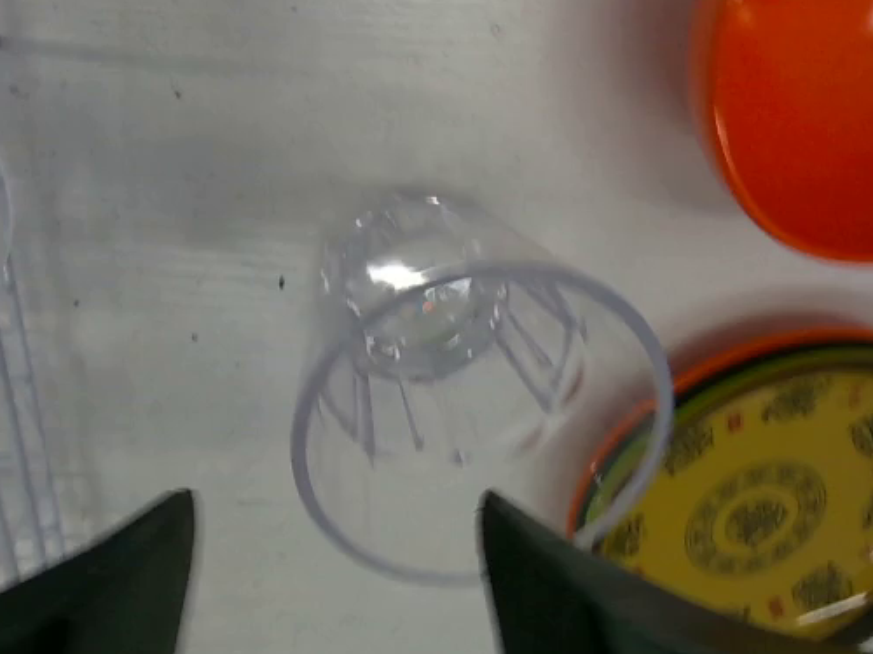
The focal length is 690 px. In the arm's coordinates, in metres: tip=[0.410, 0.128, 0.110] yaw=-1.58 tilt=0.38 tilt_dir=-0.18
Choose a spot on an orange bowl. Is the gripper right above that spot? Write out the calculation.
Orange bowl: pixel (788, 37)
Where the gripper would land: (315, 320)
Gap right in the image ≈ 0.128 m
Gap up in the image ≈ 0.085 m
Image right, in the arm's axes = (cos(yaw), sin(yaw)) = (cos(-1.58), sin(-1.58)) = (-0.009, -1.000)
Image up, in the arm's axes = (-sin(yaw), cos(yaw)) = (1.000, -0.009)
Move = gap right × image right + gap up × image up = 0.128 × (-0.009, -1.000) + 0.085 × (1.000, -0.009) = (0.084, -0.129) m
Target = tip + move = (0.410, 0.128) + (0.084, -0.129) = (0.494, -0.001) m
Length of the move = √(0.084² + (-0.129)²) = 0.154 m
Lined up (within 0.02 m)? 0.154 ≥ 0.02, so no
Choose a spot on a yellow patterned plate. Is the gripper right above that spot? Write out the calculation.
Yellow patterned plate: pixel (756, 524)
Where the gripper would land: (315, 320)
Gap right in the image ≈ 0.169 m
Gap up in the image ≈ -0.081 m
Image right, in the arm's axes = (cos(yaw), sin(yaw)) = (cos(-1.58), sin(-1.58)) = (-0.009, -1.000)
Image up, in the arm's axes = (-sin(yaw), cos(yaw)) = (1.000, -0.009)
Move = gap right × image right + gap up × image up = 0.169 × (-0.009, -1.000) + (-0.081) × (1.000, -0.009) = (-0.083, -0.168) m
Target = tip + move = (0.410, 0.128) + (-0.083, -0.168) = (0.327, -0.040) m
Length of the move = √((-0.083)² + (-0.168)²) = 0.187 m
Lined up (within 0.02 m)? 0.187 ≥ 0.02, so no
